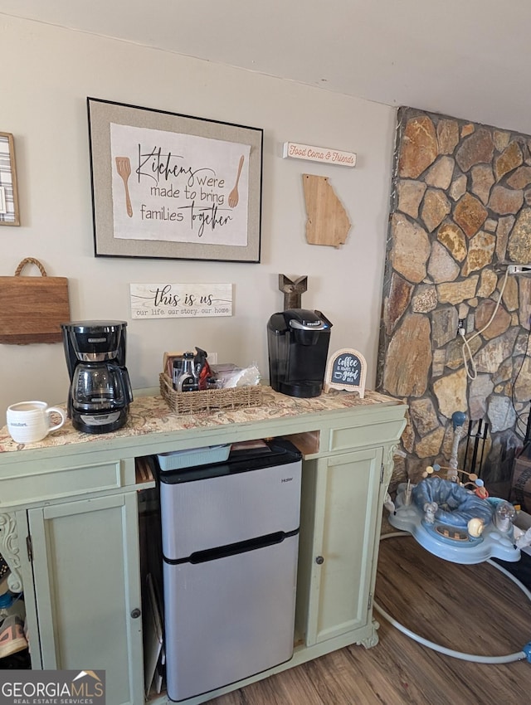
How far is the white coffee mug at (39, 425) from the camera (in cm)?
104.2
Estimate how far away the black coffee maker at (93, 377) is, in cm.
115.0
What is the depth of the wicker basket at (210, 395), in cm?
131.7
